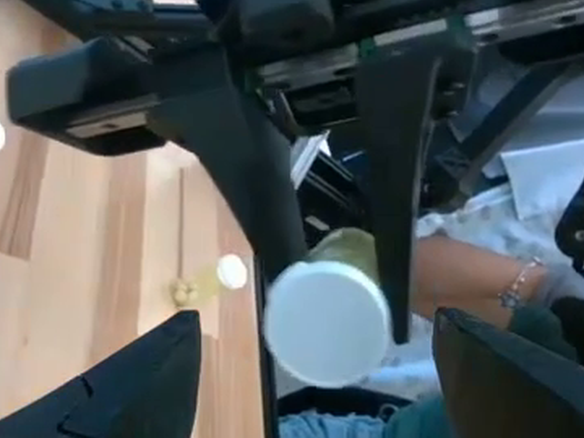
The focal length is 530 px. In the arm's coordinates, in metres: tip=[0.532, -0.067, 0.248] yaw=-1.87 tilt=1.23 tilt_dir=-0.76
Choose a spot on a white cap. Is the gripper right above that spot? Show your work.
White cap: at (326, 310)
Where the gripper would land: (318, 333)
Offset right in the picture ≈ 0.001 m
Offset up in the picture ≈ 0.004 m
Picture right, in the arm's axes = (cos(yaw), sin(yaw)) = (cos(-1.87), sin(-1.87)) = (-0.295, -0.956)
Picture up, in the arm's axes = (-sin(yaw), cos(yaw)) = (0.956, -0.295)
Move = offset right × picture right + offset up × picture up = 0.001 × (-0.295, -0.956) + 0.004 × (0.956, -0.295) = (0.004, -0.002) m
Goal = tip + move = (0.532, -0.067) + (0.004, -0.002) = (0.536, -0.069) m
Length of the move = √(0.004² + (-0.002)²) = 0.004 m
Lined up (within 0.02 m)? 0.004 < 0.02, so yes
